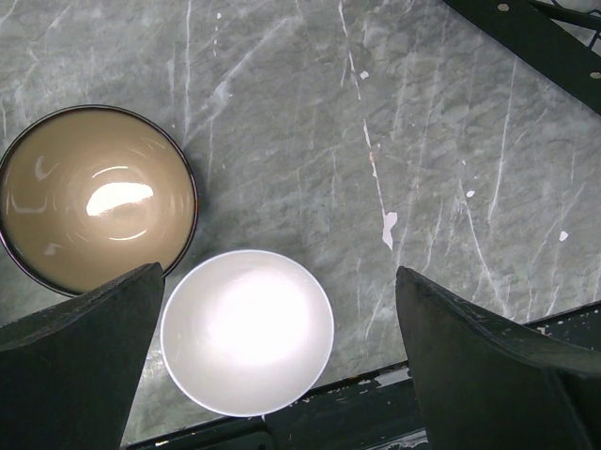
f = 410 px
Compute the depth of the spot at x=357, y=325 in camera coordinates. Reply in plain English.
About 35.7 cm from the camera.
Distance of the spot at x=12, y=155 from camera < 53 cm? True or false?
True.
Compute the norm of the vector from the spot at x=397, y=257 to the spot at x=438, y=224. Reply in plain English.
I get 4.8 cm.
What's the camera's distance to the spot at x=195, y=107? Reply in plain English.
The depth is 32.3 cm.
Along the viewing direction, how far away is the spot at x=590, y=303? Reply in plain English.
Its depth is about 40.4 cm.
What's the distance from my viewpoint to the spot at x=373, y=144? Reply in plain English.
It's roughly 35.1 cm from the lens.
